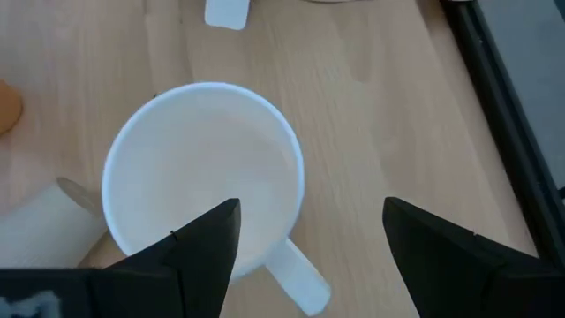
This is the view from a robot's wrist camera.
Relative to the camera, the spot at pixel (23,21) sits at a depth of 0.294m.
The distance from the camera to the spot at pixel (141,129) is 0.124m.
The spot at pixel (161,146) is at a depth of 0.132m.
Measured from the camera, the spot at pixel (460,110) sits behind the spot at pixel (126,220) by 0.092m.
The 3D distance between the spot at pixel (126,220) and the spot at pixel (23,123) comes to 0.244m.
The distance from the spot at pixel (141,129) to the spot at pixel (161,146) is 0.012m.
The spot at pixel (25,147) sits 0.264m from the camera.
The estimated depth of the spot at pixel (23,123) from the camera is 0.269m.
